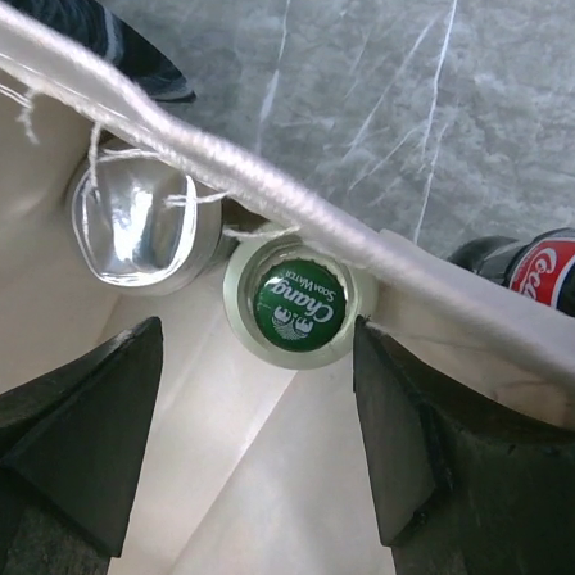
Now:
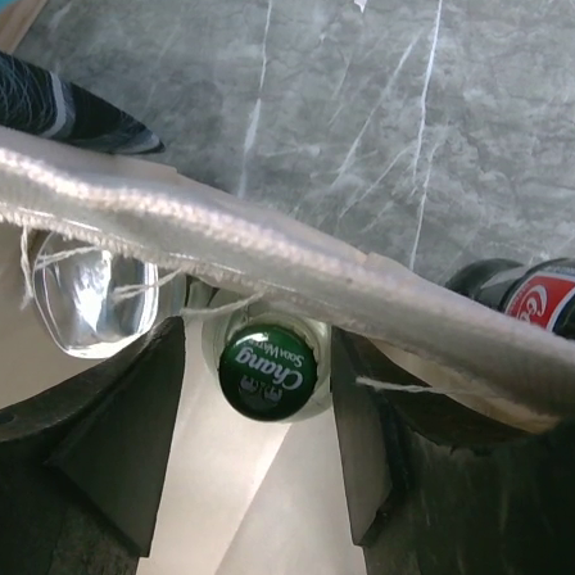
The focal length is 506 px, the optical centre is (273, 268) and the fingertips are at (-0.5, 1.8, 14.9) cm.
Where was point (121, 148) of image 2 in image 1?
[157, 92]
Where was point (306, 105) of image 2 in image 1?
[322, 79]
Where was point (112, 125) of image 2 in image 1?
[153, 67]
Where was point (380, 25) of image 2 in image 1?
[399, 5]
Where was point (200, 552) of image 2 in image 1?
[189, 503]
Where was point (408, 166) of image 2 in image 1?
[418, 144]
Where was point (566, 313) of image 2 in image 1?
out of view
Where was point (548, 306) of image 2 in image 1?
[558, 264]
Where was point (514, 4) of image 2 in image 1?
out of view
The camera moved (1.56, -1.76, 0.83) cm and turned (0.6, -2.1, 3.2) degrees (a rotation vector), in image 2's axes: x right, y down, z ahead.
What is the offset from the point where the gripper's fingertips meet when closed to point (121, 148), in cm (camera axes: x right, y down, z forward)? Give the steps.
Same point in image 1: (157, 92)
Lens distortion: small
With the camera's turn undone = (157, 92) rotated by (-0.6, 2.1, -3.2) degrees = (167, 105)
Disparity in x = 167 − 121 = 46 px
Pixels from centre = 167 − 273 = -106 px
Depth = (focal length × move right − pixels from centre × move ahead) ÷ disparity = (506 × 1.56 − (-106) × 0.83) ÷ 46 = (789.36 − (-87.98)) ÷ 46 = 877.34 ÷ 46 = 19.1 cm
Right of the camera = (x − centre x) × depth ÷ focal length = (121 − 273) × 19.1 ÷ 506 = -5.7 cm
Down from the camera = (y − centre y) × depth ÷ focal length = (148 − 268) × 19.1 ÷ 506 = -4.5 cm
Offset = (right, down, depth) − fingertips = (-5.7, -4.5, 19.1) − (-0.5, 1.8, 14.9) = (-5.2, -6.3, 4.2) cm
Would closing now pinch that exact spot? no
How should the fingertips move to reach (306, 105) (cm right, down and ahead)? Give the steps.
Same point in image 1: (322, 79)
Lens distortion: small
With the camera's turn undone = (322, 79) rotated by (-0.6, 2.1, -3.2) degrees = (330, 81)
Disparity in x = 330 − 306 = 24 px
Pixels from centre = 330 − 273 = 57 px
Depth = (focal length × move right − pixels from centre × move ahead) ÷ disparity = (506 × 1.56 − 57 × 0.83) ÷ 24 = (789.36 − 47.31) ÷ 24 = 742.05 ÷ 24 = 30.9 cm
Right of the camera = (x − centre x) × depth ÷ focal length = (306 − 273) × 30.9 ÷ 506 = 2.0 cm
Down from the camera = (y − centre y) × depth ÷ focal length = (105 − 268) × 30.9 ÷ 506 = -10.0 cm
Offset = (right, down, depth) − fingertips = (2.0, -10.0, 30.9) − (-0.5, 1.8, 14.9) = (2.5, -11.8, 16.0) cm
Would closing now pinch that exact spot? no
